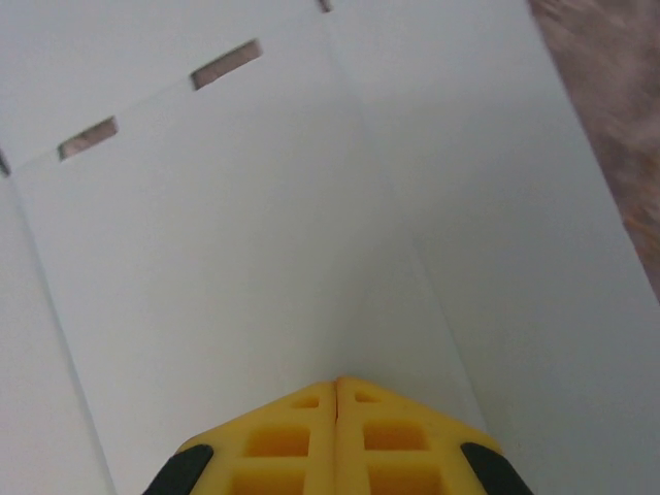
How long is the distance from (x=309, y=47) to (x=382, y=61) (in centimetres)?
1.8

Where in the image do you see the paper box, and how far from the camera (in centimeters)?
[227,227], 10.2 centimeters

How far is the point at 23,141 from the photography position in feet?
0.385

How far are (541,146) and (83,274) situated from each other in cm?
12.3

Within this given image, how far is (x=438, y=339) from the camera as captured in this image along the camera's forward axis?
0.090 meters

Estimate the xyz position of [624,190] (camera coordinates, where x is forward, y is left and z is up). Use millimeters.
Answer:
(84, -62, 12)

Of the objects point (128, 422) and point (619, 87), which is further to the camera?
point (128, 422)

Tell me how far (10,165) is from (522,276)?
14.3 centimetres

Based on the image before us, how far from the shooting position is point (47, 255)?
0.379 feet

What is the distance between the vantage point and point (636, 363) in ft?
0.275

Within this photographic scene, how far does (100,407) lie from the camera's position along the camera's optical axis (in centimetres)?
11.2

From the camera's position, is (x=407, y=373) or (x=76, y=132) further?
(x=76, y=132)

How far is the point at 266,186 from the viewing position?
0.327ft

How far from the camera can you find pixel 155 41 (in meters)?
0.108

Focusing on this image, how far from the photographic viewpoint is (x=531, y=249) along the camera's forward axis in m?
0.087

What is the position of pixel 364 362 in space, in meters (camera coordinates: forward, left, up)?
(0.094, -0.008, -0.027)

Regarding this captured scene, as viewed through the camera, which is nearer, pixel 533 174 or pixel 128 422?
pixel 533 174

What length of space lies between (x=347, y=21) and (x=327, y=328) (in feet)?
0.243
